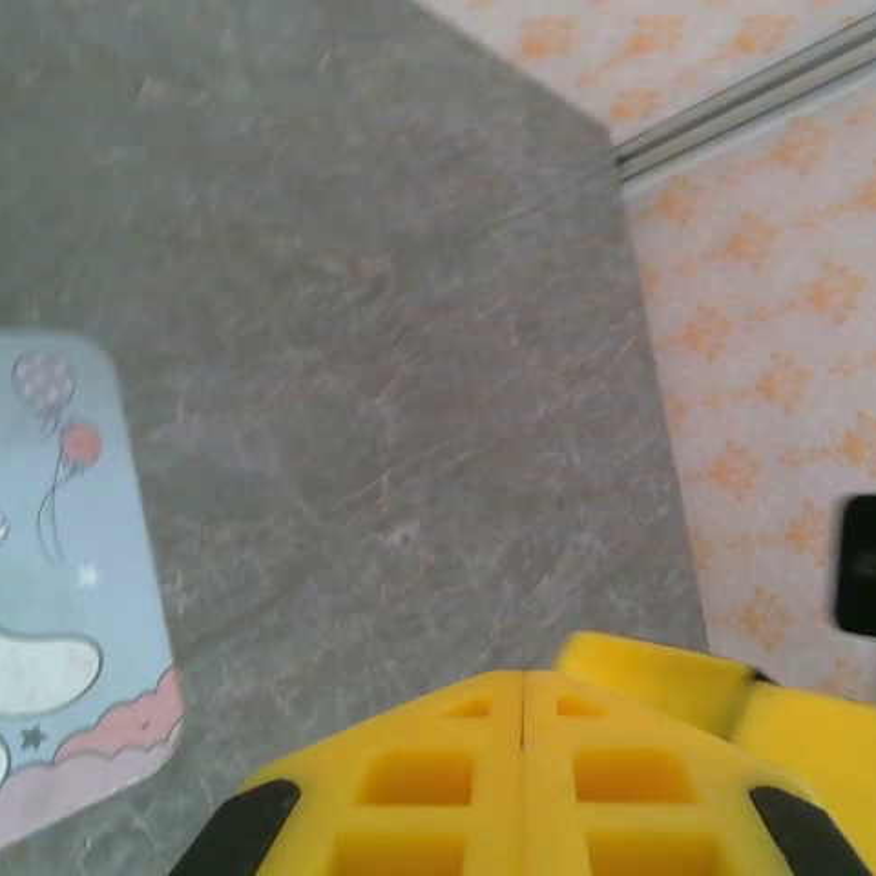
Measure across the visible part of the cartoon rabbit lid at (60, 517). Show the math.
Actual size ≈ 12.9 cm
Opposite edges: (60, 334), (60, 818)
Size in pixels = 818 − 334 = 484 px
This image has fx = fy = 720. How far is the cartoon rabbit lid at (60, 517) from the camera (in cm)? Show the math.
Depth = focal length × actual size / size in pixels = 720 × 12.9 / 484 = 19.2 cm
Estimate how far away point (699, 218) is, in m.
0.727
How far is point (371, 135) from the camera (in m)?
0.438
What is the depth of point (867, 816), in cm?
10.6
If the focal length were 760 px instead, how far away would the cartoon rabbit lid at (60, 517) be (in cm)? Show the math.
Depth = focal length × actual size / size in pixels = 760 × 12.9 / 484 = 20.3 cm
